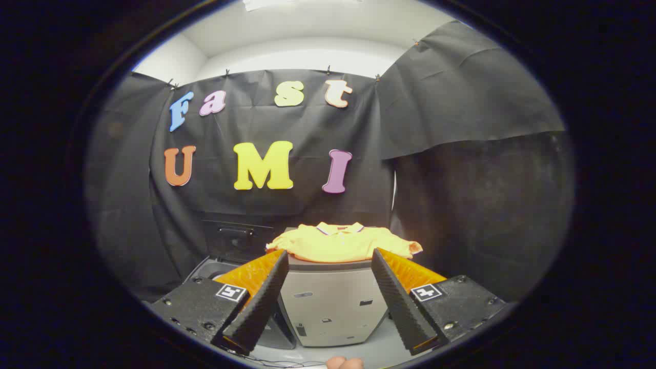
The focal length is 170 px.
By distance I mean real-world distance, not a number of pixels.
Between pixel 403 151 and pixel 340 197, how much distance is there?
0.486 metres

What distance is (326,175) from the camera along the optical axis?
38.61 inches

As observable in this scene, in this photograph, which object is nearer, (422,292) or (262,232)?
(422,292)

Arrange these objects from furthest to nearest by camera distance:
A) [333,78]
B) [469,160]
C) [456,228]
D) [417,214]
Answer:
[333,78], [417,214], [456,228], [469,160]

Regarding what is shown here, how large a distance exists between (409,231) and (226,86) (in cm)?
162.1

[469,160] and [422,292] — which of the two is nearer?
[422,292]

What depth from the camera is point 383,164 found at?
0.985 meters

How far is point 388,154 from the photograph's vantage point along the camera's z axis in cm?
93.2

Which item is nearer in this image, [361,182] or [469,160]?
[469,160]

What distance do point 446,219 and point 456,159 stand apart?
0.291 meters

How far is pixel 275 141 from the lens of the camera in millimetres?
898

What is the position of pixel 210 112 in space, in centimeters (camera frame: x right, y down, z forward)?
(-83.4, -58.1, 76.9)

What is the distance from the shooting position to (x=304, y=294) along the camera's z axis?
0.348m

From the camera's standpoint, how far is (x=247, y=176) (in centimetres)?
88.2

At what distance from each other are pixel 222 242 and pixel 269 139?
2.269ft

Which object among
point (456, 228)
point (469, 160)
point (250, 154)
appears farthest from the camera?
point (250, 154)

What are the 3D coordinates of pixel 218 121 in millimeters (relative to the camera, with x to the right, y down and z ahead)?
(-750, -489, 800)

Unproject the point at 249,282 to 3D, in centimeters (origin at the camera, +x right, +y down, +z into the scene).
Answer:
(-5.5, 7.2, 8.0)

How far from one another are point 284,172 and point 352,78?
98.4 cm

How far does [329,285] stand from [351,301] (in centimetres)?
11.9

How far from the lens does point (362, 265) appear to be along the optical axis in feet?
1.189

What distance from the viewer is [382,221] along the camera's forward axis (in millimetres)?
1009

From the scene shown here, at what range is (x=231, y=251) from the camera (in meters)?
0.591
